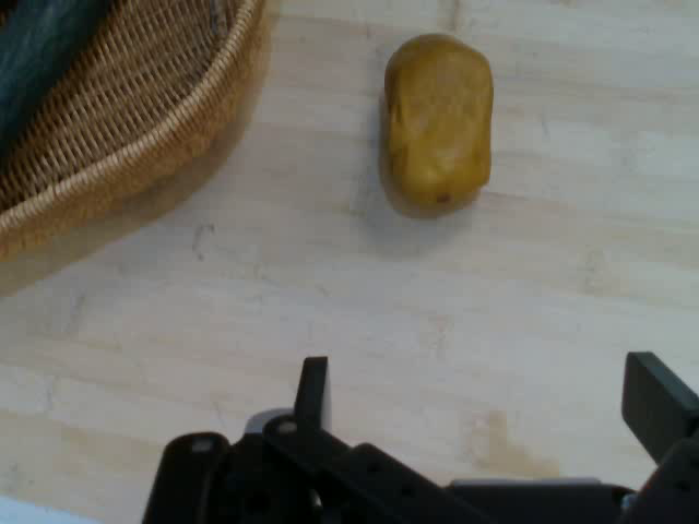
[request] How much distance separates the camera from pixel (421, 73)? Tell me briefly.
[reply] About 33.7 cm from the camera.
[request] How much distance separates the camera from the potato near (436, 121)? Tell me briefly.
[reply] About 33.0 cm from the camera.
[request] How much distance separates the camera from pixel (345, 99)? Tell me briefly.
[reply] About 39.6 cm from the camera.
